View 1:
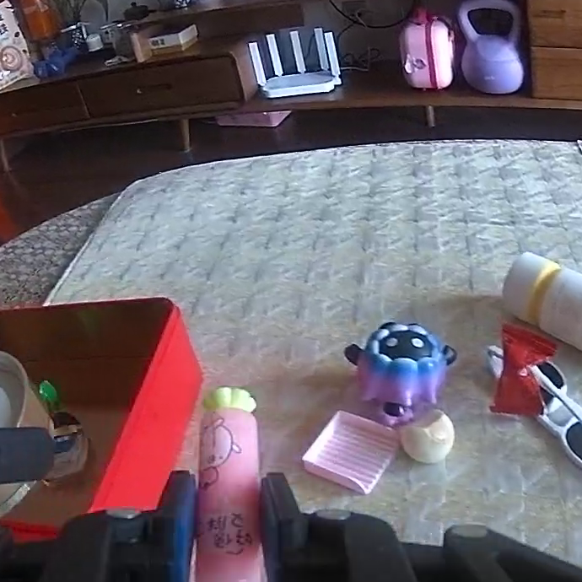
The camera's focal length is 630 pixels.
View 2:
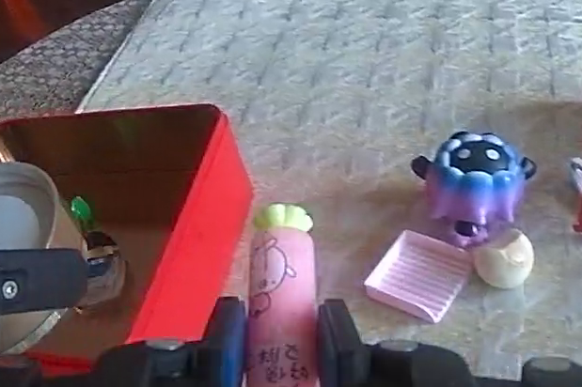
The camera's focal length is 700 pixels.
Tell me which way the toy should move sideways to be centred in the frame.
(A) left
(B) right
(A) left
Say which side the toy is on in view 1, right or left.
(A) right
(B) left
(A) right
